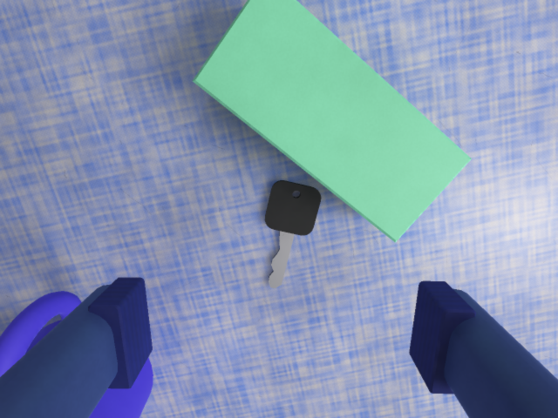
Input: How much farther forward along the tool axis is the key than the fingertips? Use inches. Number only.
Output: 3.2
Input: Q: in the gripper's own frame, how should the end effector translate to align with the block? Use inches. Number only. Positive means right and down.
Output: (0.7, -2.2)
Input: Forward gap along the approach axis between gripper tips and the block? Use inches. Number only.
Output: 1.8
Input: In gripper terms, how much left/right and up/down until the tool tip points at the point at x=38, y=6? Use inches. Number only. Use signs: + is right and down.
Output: (-4.3, -4.0)
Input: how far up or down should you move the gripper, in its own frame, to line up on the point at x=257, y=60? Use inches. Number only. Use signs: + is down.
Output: -2.9
